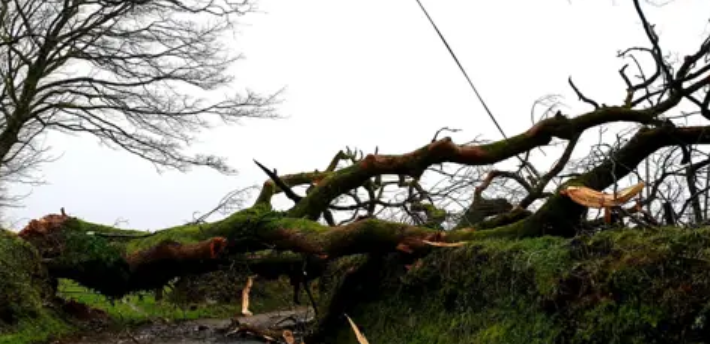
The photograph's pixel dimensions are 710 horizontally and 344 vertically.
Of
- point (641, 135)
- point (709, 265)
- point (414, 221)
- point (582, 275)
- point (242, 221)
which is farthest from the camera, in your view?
point (414, 221)

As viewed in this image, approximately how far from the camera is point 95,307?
46.3ft

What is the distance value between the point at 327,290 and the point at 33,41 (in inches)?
381

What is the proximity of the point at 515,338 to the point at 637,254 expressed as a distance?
1446 millimetres

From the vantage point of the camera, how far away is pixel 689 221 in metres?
6.42

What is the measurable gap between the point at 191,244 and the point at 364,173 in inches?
111

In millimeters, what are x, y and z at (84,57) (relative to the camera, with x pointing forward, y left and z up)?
(16346, 6326, 2678)

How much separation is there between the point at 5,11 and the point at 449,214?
11658 millimetres

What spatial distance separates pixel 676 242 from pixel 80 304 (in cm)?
1098

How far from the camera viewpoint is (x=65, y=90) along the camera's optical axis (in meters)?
16.9

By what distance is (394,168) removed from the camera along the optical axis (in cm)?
1029

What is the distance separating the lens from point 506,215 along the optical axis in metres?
8.95

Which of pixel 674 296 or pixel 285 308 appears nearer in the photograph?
pixel 674 296

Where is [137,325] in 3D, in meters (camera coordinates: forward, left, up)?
(13.46, 4.18, -2.95)

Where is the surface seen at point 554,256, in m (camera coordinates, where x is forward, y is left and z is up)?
(6.07, -1.71, -0.72)

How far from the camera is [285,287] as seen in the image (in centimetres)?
1654

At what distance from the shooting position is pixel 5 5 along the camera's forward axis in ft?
53.3

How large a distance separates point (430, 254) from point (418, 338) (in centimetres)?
103

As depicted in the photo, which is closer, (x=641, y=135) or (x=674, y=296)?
(x=674, y=296)

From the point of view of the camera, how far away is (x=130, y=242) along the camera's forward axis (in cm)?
1152

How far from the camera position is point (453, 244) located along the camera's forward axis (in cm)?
816

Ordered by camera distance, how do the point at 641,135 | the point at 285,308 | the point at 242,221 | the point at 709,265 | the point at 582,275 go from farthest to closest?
1. the point at 285,308
2. the point at 242,221
3. the point at 641,135
4. the point at 582,275
5. the point at 709,265

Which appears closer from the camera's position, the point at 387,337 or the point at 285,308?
the point at 387,337
